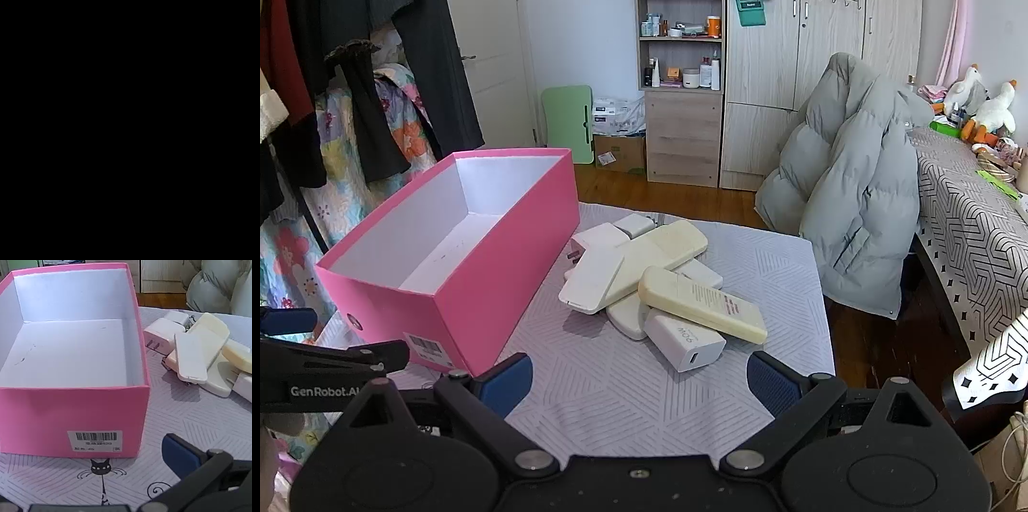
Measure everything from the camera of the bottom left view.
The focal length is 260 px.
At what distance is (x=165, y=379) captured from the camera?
0.35 m

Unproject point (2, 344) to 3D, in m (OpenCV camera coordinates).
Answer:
(-0.185, -0.063, 0.352)

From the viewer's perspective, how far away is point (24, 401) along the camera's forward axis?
0.19 meters

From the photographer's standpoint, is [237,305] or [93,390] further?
[237,305]

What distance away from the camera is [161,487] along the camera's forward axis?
0.787 ft

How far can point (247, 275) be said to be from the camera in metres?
0.77

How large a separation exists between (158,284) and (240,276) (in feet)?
4.41

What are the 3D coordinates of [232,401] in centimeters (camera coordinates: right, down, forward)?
(14.5, 2.1, 32.7)

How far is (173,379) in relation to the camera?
13.86 inches

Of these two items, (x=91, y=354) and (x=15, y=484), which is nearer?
(x=15, y=484)

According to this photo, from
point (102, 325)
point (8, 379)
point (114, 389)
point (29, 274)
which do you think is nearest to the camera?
point (114, 389)

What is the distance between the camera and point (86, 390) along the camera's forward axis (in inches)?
7.29

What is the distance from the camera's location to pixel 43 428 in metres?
0.22

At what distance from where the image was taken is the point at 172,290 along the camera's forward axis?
211.8 cm

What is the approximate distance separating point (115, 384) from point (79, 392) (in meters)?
0.16

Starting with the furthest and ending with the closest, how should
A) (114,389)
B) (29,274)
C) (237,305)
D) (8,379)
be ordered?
(237,305) > (29,274) > (8,379) > (114,389)

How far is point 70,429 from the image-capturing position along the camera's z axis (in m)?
0.22

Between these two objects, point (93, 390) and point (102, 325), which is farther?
point (102, 325)

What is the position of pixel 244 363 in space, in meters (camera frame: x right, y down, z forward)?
(0.150, -0.026, 0.293)

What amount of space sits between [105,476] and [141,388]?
11.2 cm

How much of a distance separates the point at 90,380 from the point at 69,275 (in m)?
0.19

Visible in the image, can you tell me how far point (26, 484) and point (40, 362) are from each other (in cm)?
19.7

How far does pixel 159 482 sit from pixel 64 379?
19.1 cm
